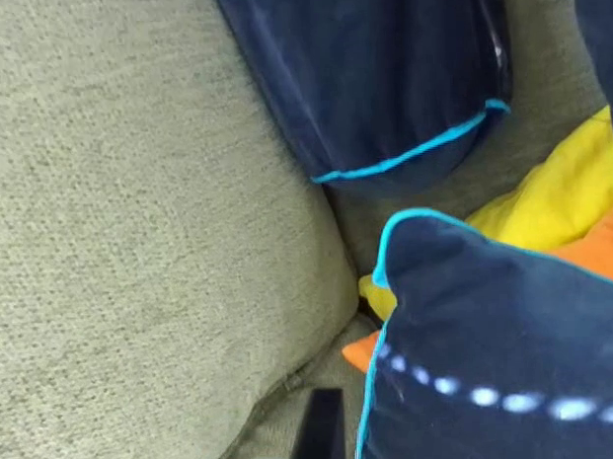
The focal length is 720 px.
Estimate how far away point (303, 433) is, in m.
0.135
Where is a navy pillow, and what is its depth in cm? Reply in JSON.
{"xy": [367, 35], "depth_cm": 43.8}
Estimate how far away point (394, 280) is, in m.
0.360
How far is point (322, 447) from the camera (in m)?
0.131
